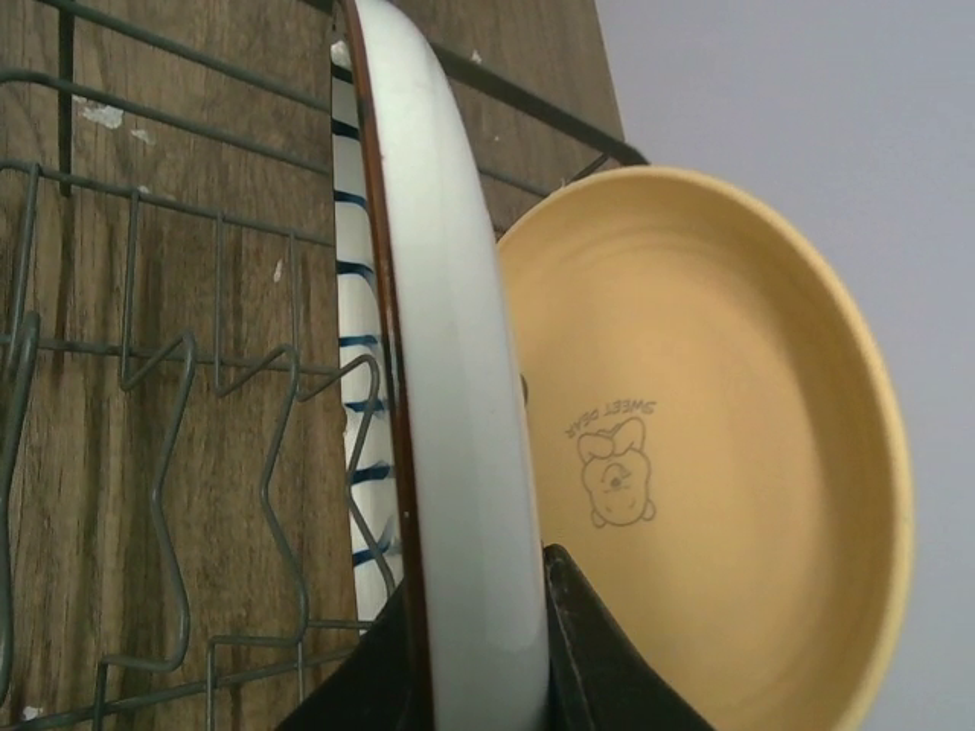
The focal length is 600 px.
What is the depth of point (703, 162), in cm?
44.5
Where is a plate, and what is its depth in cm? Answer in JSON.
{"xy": [462, 463], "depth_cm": 5.8}
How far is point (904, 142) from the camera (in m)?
0.34
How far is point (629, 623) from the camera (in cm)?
19.4
